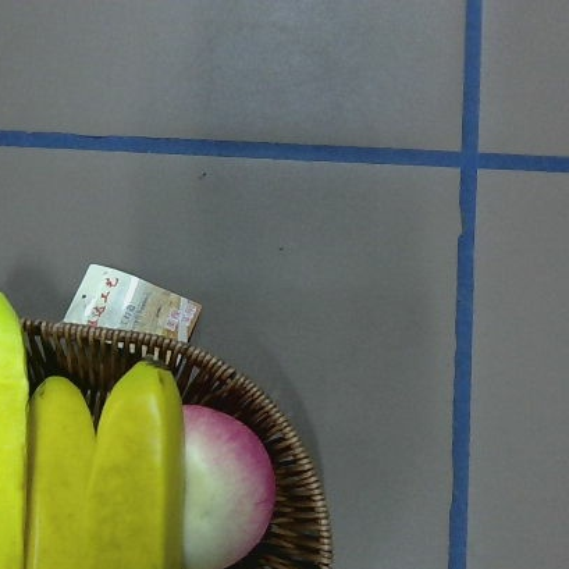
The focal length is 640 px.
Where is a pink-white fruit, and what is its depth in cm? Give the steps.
Location: (231, 480)
Edge pixels: (229, 416), (229, 564)
Size in the image = 564 - 416 = 148 px
Physical size ≈ 6.8 cm
Depth = focal length · physical size / size in the image = 640 · 6.8 / 148 = 29.4 cm
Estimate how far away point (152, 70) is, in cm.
39.5
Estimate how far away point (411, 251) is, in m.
0.382
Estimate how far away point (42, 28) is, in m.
0.399
